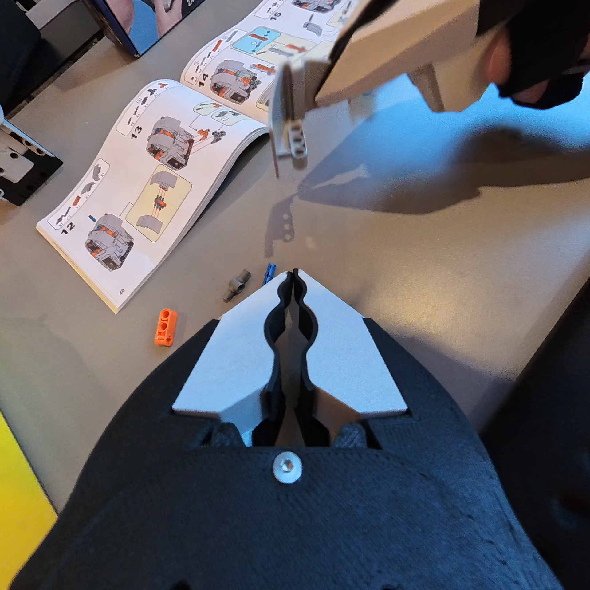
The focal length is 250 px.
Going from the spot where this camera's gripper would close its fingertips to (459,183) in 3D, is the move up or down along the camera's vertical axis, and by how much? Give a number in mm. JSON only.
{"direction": "up", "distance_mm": 57}

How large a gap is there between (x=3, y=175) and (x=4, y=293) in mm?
98

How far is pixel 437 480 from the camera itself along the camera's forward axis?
5.1 cm

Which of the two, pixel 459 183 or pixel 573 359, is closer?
pixel 573 359

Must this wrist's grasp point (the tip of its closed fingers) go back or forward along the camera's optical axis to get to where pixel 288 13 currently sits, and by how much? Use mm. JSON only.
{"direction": "forward", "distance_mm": 81}

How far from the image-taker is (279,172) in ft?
0.609

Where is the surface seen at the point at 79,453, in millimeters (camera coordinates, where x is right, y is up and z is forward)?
(-132, -97, 152)

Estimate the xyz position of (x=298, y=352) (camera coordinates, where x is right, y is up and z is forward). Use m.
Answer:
(0.002, -0.034, 0.146)

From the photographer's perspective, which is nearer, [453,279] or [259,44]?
[453,279]

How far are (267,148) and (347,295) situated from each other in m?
0.135

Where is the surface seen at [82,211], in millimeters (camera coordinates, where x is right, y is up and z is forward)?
(-178, 70, 208)

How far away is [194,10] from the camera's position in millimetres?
266

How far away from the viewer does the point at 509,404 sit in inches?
4.52

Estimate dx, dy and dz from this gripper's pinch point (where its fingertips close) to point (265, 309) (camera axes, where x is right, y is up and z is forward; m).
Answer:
(-0.011, -0.020, -0.051)

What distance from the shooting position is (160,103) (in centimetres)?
20.5

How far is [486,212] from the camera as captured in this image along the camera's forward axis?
0.491 feet

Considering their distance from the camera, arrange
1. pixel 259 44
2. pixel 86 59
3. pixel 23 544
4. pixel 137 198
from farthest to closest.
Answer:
1. pixel 86 59
2. pixel 259 44
3. pixel 137 198
4. pixel 23 544

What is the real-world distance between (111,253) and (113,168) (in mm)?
78

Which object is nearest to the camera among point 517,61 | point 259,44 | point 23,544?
point 517,61

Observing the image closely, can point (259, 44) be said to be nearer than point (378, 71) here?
No

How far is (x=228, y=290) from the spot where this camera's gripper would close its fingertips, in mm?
45

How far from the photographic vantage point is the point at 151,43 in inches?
10.21

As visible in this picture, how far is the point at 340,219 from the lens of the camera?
16.6 cm

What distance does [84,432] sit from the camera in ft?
0.508

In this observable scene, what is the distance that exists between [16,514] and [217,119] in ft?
0.882

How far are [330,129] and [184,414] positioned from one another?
208mm

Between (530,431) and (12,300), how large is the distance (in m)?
0.340
